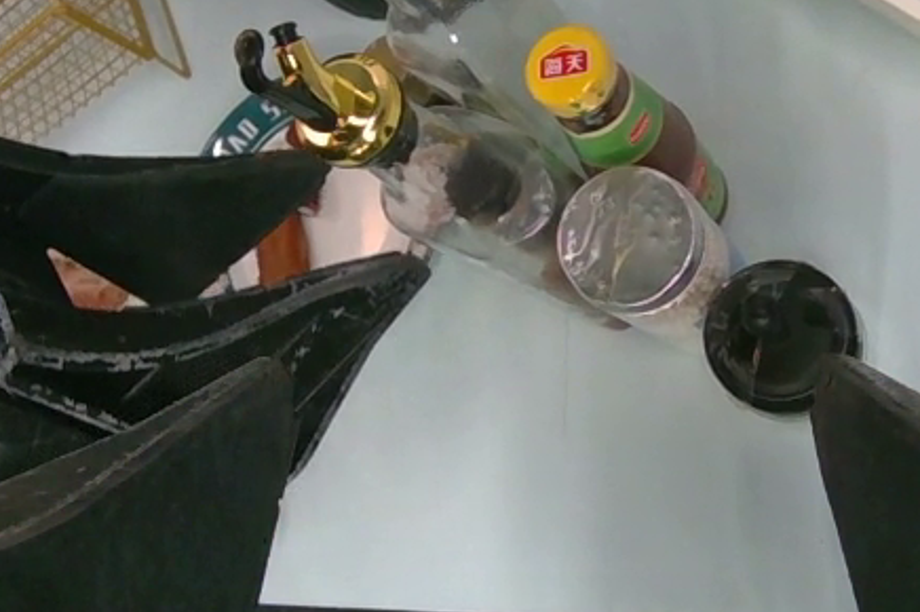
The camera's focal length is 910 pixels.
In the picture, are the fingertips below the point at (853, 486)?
No.
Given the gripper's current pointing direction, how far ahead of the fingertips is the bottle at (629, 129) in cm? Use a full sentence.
The fingertips would come level with the bottle at (629, 129) after a forward move of 19.3 centimetres.
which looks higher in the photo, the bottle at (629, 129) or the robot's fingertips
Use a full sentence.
The bottle at (629, 129) is higher in the photo.
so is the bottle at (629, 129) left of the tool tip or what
No.
